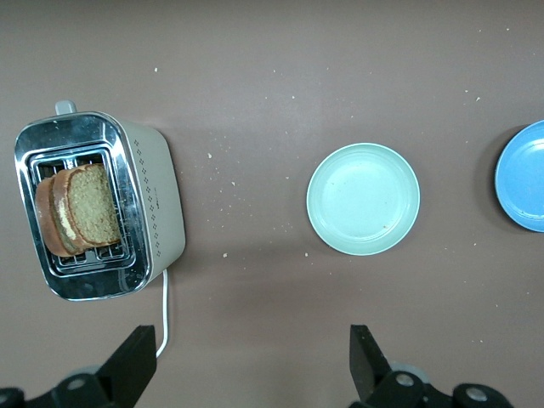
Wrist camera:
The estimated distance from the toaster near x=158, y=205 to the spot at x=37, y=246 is 16 cm.
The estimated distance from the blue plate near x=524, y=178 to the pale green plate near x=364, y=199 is 28 cm.
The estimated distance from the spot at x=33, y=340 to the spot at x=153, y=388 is 25 cm.
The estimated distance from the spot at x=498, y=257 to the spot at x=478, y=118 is 26 cm.
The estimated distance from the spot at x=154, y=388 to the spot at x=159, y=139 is 49 cm.
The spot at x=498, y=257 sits 60 cm from the camera.
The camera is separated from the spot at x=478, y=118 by 57 cm.
